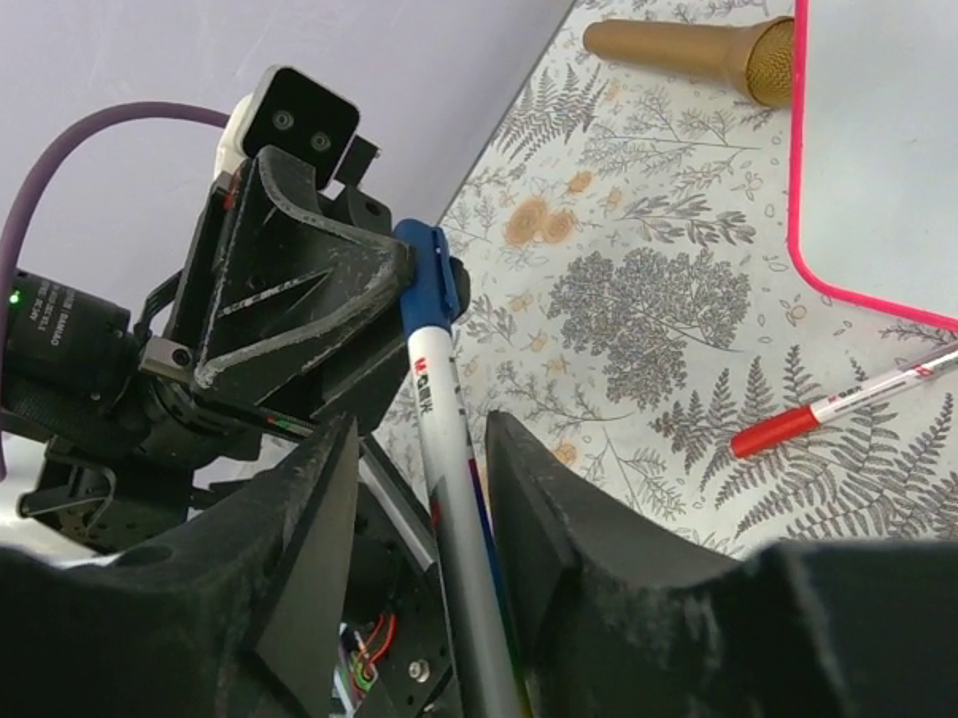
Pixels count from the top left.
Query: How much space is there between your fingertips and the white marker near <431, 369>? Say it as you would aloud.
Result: fifteen millimetres
